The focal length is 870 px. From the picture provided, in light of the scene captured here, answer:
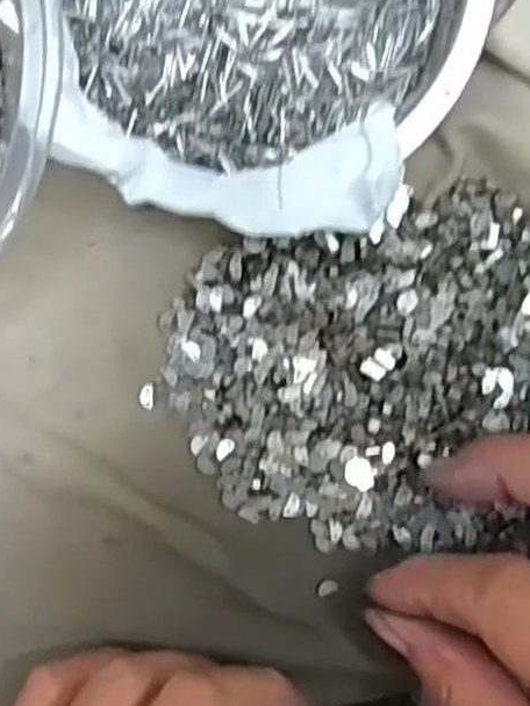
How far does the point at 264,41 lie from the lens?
9.14 inches

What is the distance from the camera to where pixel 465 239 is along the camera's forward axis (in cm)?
24.1

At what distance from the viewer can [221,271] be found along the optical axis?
237 mm

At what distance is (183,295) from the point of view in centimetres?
23.7

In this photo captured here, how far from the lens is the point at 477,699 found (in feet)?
0.726

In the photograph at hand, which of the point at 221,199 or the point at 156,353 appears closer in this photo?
the point at 221,199

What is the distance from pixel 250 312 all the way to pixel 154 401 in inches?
1.42

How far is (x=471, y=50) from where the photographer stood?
8.72 inches

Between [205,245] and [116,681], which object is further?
[205,245]

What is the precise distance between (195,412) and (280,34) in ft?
0.343

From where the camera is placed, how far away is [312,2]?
0.232 metres

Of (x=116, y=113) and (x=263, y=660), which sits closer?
(x=116, y=113)

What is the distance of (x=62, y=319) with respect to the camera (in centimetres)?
23.4

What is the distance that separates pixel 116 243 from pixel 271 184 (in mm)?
47

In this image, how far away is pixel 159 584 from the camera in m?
0.242

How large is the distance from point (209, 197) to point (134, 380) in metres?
0.058

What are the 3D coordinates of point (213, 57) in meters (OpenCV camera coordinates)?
(-0.014, -0.079, 0.232)

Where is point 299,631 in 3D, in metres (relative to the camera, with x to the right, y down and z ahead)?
(0.009, 0.079, 0.252)

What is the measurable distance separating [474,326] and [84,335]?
10.5 centimetres

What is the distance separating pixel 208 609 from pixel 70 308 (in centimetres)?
9.2

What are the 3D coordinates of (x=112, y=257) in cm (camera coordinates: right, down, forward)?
(-4.2, -2.6, 23.5)
